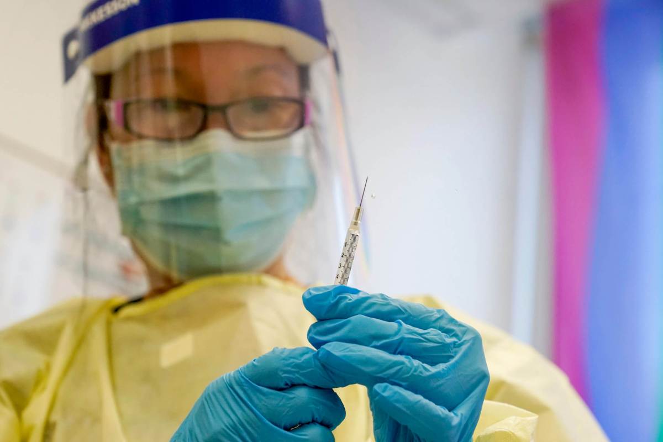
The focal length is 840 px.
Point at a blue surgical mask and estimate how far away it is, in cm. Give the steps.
Pixel: (211, 201)
Edge pixels: (120, 206), (315, 191)
Span in pixels = √((315 - 120)² + (206 - 191)²) = 196 px
Actual span ≈ 13.0 cm
Distance from the camera = focal length · actual span / span in pixels = 840 · 13.0 / 196 = 55.7 cm
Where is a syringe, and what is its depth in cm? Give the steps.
Pixel: (350, 243)
Edge pixels: (339, 283), (367, 178)
Span in pixels = √((367 - 339)² + (283 - 178)²) = 109 px
Actual span ≈ 5.7 cm
Distance from the camera = focal length · actual span / span in pixels = 840 · 5.7 / 109 = 43.9 cm
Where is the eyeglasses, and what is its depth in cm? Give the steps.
Pixel: (199, 112)
Edge pixels: (107, 115), (306, 116)
Span in pixels = √((306 - 107)² + (116 - 115)²) = 199 px
Actual span ≈ 13.3 cm
Distance from the camera = focal length · actual span / span in pixels = 840 · 13.3 / 199 = 56.1 cm
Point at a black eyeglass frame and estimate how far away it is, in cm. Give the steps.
Pixel: (122, 106)
Edge pixels: (105, 112), (308, 116)
Span in pixels = √((308 - 105)² + (116 - 112)²) = 203 px
Actual span ≈ 13.8 cm
Distance from the camera = focal length · actual span / span in pixels = 840 · 13.8 / 203 = 57.1 cm
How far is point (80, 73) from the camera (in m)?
0.603
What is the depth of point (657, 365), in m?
0.737
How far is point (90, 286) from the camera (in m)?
0.605
